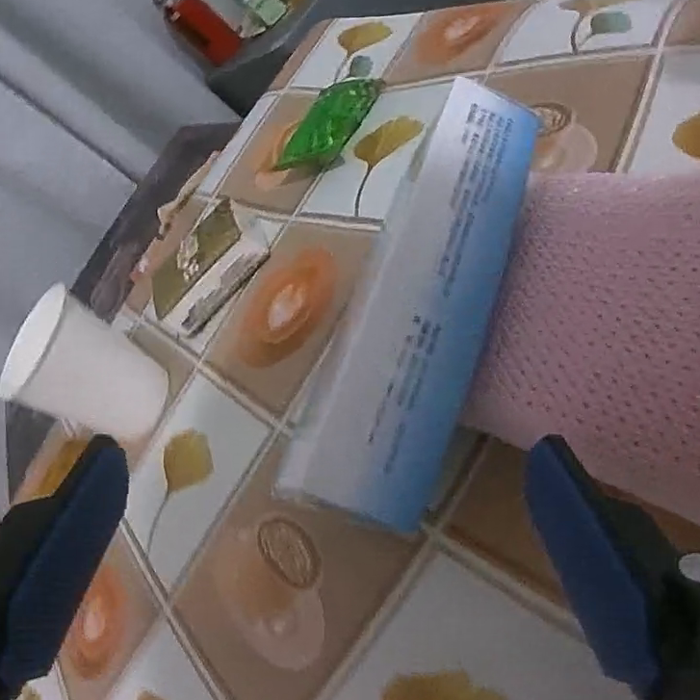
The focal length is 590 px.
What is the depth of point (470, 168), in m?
0.148
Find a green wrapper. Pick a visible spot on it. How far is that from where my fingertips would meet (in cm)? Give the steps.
Where the fingertips would meet: pixel (315, 444), depth ≈ 13.1 cm
Green wrapper: pixel (331, 121), depth ≈ 32.5 cm
Ahead = object depth - fingertip depth = 32.5 - 13.1 = 19.4 cm
Right of the fingertips ≈ 0.9 cm
Down from the fingertips ≈ -13.1 cm
Distance = √(ahead² + right² + down²) = √(19.4² + 0.9² + (-13.1)²) = 23.4 cm
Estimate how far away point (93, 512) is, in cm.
9.2
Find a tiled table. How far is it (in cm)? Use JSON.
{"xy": [544, 674], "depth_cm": 10.6}
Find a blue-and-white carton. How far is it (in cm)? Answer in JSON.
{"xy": [427, 312], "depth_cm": 13.3}
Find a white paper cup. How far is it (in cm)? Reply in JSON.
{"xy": [89, 376], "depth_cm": 30.3}
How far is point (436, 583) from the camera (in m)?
0.142
